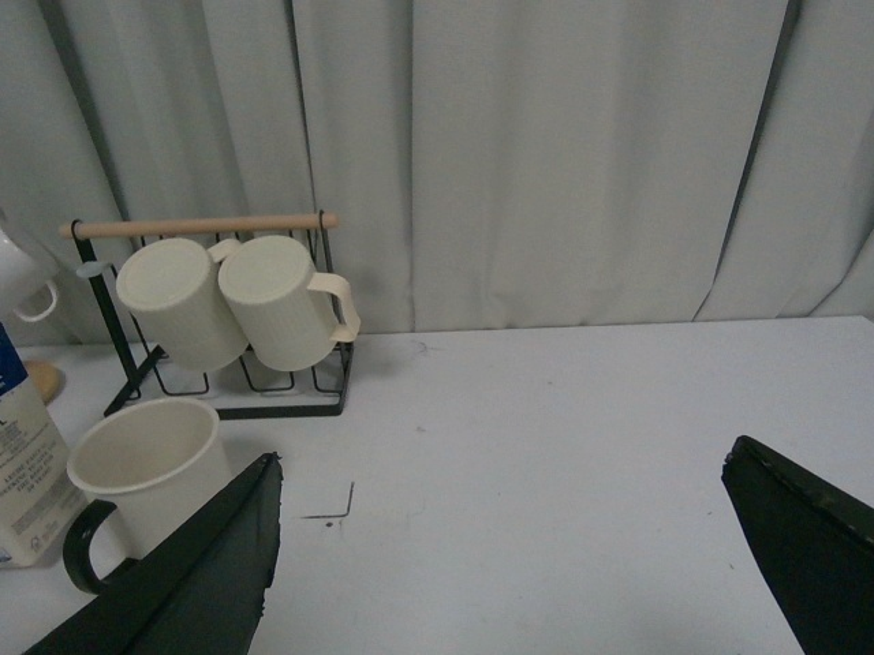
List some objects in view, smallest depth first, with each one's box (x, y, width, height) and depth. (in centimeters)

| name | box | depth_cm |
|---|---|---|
| white mug black handle | [63, 499, 75, 96] | 31.4 |
| white blue carton | [0, 325, 85, 244] | 35.2 |
| white mug | [67, 398, 165, 161] | 40.8 |
| white mug | [116, 237, 131, 136] | 42.0 |
| white mug | [218, 236, 143, 135] | 43.4 |
| white mug | [0, 212, 57, 110] | 48.8 |
| gray curtain | [0, 0, 874, 345] | 51.4 |
| black metal dish rack | [61, 212, 293, 208] | 53.5 |

